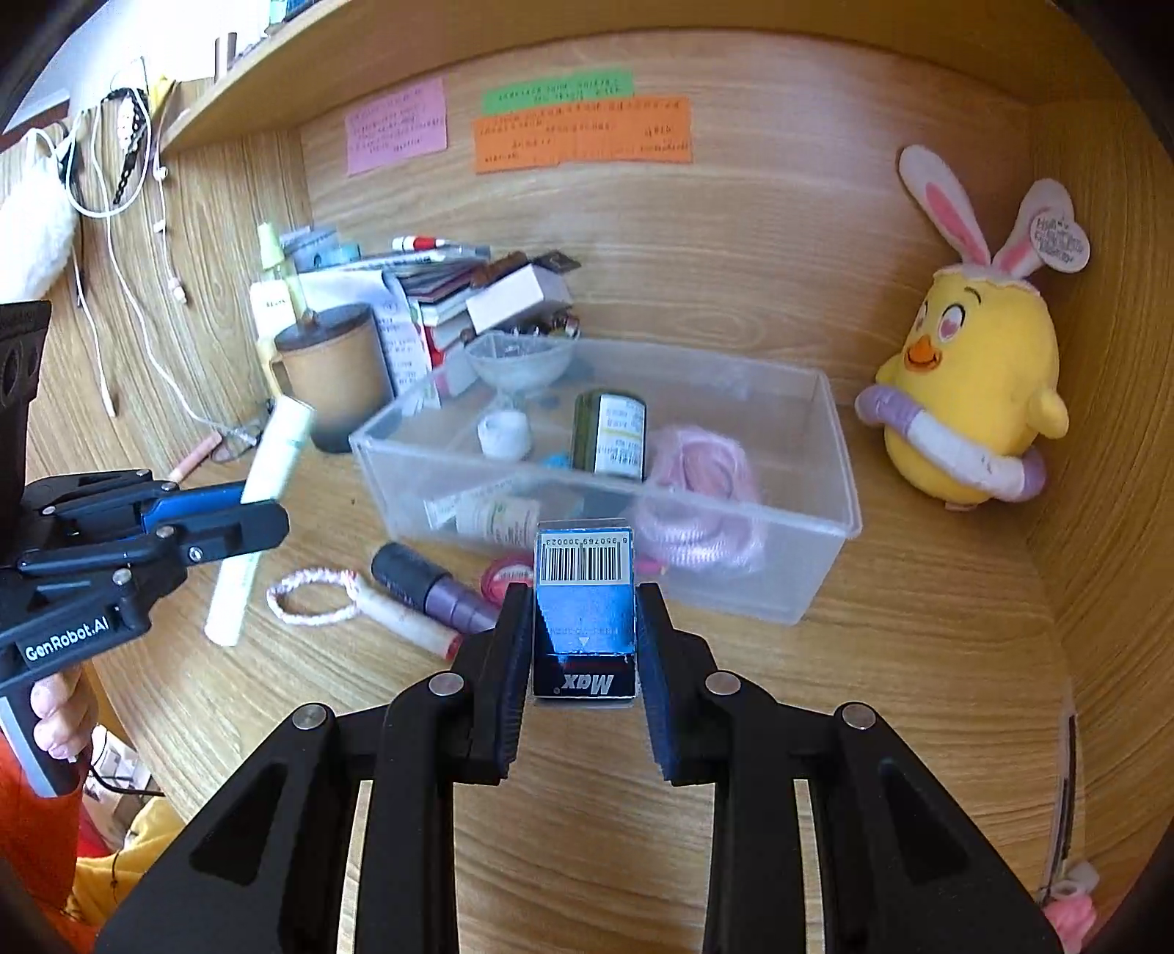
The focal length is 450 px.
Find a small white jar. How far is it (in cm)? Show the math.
Location: (505, 434)
Edges: (477, 435), (530, 435)
Size in the image = 530 - 477 = 53 px
Actual size ~ 3.9 cm
Depth = focal length * actual size / size in the image = 450 * 3.9 / 53 = 33.1 cm
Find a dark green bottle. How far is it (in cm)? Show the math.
Location: (610, 434)
Edges: (573, 431), (645, 437)
Size in the image = sqrt((645 - 573)**2 + (437 - 431)**2) = 72 px
Actual size ~ 3.9 cm
Depth = focal length * actual size / size in the image = 450 * 3.9 / 72 = 24.4 cm
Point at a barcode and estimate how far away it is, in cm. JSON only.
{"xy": [583, 563], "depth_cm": 12.0}
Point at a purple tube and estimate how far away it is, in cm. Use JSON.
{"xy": [430, 588], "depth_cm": 21.6}
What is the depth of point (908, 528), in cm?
25.1
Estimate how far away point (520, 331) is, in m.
0.394
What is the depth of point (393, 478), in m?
0.241
